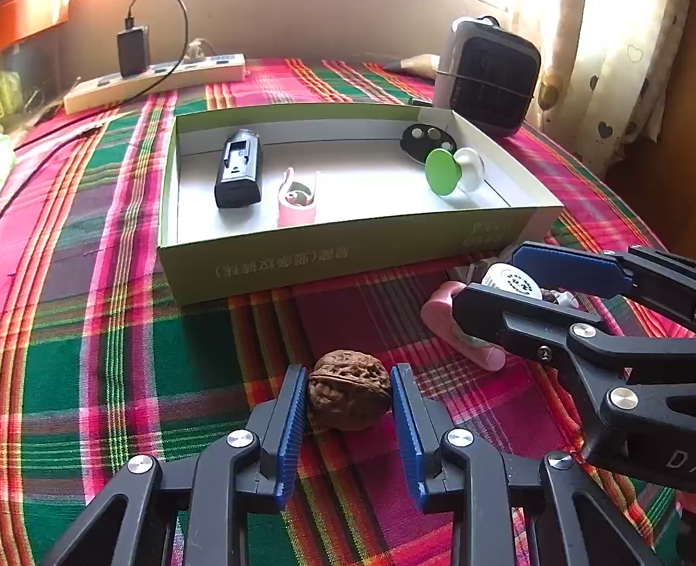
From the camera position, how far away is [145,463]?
6.2 cm

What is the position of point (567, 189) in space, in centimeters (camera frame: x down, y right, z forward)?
(-10.4, 24.0, 30.3)

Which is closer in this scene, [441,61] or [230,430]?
[230,430]

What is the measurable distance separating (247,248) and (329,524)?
0.11 m

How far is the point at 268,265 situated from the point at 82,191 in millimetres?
176

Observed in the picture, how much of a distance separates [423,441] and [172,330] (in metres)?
0.11

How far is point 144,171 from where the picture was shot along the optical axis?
0.666 feet

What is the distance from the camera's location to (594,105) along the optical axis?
2.063 ft

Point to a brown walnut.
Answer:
(349, 391)

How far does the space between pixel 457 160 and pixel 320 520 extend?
0.23 metres

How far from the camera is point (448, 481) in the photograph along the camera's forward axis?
6.6cm

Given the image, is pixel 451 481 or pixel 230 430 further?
pixel 230 430

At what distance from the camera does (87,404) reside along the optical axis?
0.331 feet

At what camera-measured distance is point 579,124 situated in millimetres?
697

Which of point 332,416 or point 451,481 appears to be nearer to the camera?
point 451,481

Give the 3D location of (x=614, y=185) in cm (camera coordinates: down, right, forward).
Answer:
(-31.1, 83.7, 78.4)

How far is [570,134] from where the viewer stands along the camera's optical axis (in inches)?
28.84

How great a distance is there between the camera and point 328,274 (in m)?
0.16
